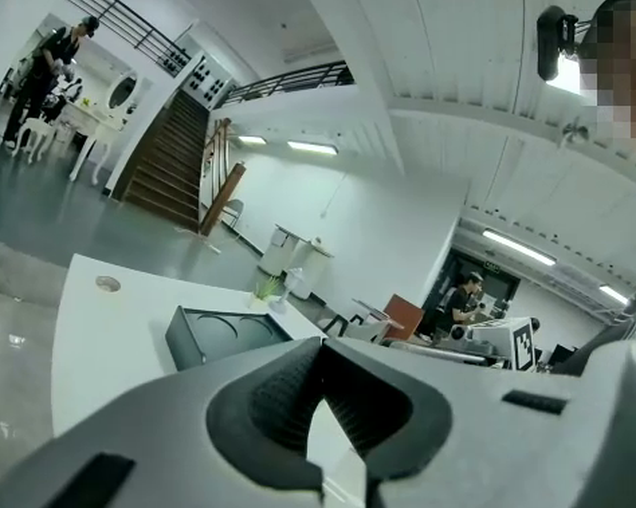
As seen in the photo, which lies farther from the camera: point 181,355 or point 207,199?
=> point 207,199
Depth of the box at 220,337 from the viewer in feet? Digits only. It may not be in the frame, in which case answer 'N/A'.
=> 1.1
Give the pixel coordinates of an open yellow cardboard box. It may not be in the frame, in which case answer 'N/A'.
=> N/A
